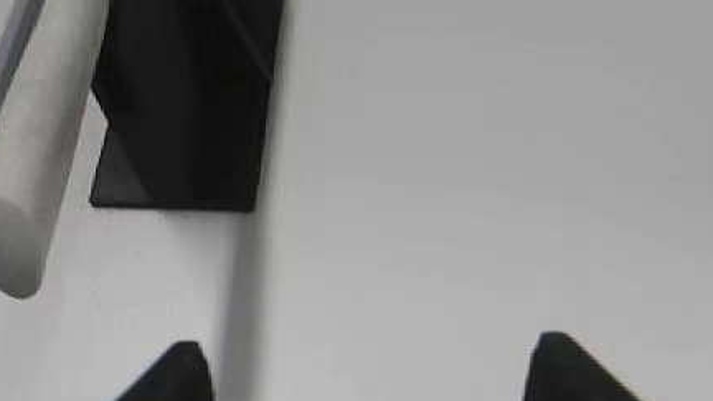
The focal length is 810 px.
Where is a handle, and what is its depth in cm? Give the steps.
Location: (42, 132)
Edge pixels: (5, 100), (81, 121)
Apparent span = sqrt((81 - 5)**2 + (121 - 100)**2) = 79 px
True span ~ 2.2 cm
Depth = focal length * true span / apparent span = 810 * 2.2 / 79 = 22.6 cm
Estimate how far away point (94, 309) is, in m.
0.364
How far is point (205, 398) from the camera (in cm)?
10.8
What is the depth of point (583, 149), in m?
0.404
